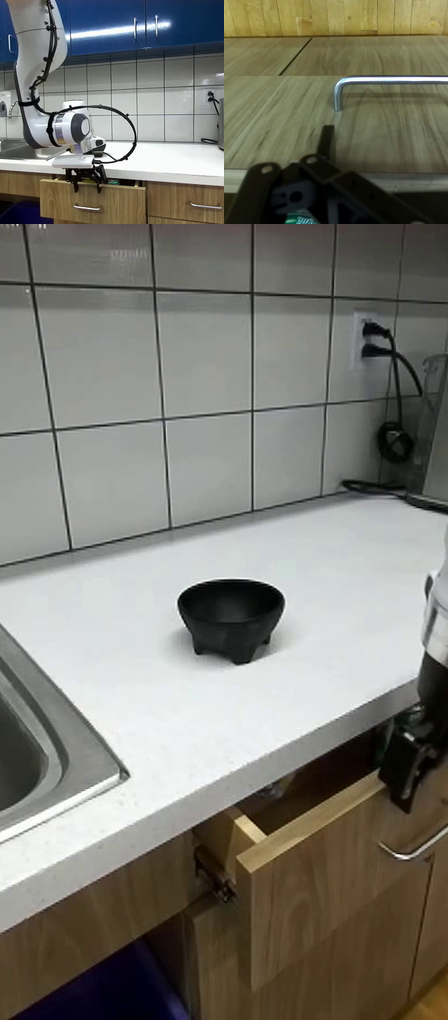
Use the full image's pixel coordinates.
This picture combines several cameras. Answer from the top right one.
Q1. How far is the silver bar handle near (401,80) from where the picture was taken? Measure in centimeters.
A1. 19.9 cm

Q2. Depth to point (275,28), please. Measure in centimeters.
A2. 94.6 cm

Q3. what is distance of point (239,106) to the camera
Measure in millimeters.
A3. 233 mm

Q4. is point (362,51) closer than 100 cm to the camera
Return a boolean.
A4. true

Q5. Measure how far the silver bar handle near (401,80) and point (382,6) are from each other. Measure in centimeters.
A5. 75.6 cm

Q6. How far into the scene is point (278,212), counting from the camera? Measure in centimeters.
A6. 11.4 cm

